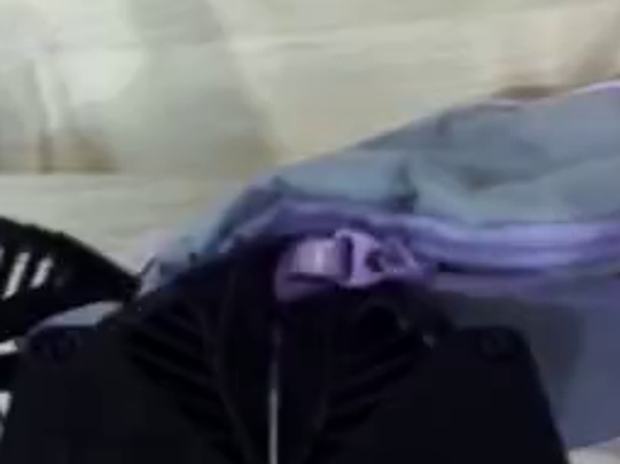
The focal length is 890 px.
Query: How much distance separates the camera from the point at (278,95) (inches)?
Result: 11.5
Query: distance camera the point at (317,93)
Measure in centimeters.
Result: 28.6
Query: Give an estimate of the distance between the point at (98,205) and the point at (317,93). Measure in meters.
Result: 0.107
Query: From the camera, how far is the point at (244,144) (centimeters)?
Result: 30.4
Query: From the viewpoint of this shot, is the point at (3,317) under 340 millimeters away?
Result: yes
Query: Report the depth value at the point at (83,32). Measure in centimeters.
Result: 33.0
